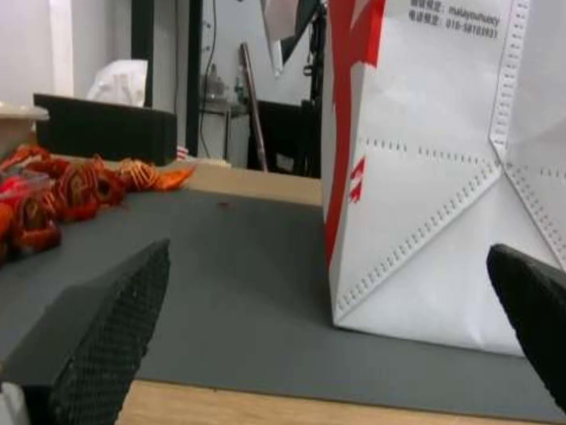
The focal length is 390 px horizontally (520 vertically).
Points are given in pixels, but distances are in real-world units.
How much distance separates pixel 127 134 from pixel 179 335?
0.56 meters

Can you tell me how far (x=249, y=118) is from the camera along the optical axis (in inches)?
106.45

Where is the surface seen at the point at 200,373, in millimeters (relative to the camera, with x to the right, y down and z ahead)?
(-43, 64, 201)

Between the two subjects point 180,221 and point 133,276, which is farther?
point 180,221

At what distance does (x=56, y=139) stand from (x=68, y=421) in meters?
0.76

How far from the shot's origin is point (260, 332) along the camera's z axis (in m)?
0.24

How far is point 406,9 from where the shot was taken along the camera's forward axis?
22.8cm

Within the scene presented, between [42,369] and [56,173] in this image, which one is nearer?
[42,369]

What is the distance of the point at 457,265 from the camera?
0.799 ft

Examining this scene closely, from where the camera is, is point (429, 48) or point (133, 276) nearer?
point (133, 276)

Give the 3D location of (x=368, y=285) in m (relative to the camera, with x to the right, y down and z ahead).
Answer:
(0.056, 0.036, 0.248)

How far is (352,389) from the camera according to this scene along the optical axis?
0.20 m

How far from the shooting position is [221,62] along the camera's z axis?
110.26 inches

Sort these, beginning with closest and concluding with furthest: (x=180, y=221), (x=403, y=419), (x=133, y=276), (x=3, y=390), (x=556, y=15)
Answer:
(x=3, y=390) < (x=133, y=276) < (x=403, y=419) < (x=556, y=15) < (x=180, y=221)

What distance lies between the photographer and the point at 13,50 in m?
0.77

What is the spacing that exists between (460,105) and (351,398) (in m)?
0.15

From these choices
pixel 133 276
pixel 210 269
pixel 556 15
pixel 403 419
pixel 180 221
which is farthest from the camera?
pixel 180 221

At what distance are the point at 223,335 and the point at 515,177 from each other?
19.9cm

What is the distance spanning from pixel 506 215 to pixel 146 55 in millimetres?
895

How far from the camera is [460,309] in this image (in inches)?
9.61

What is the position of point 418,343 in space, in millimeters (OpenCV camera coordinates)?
(90, 65, 248)

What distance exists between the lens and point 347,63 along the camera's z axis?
0.27 m

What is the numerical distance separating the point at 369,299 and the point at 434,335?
4.7 cm
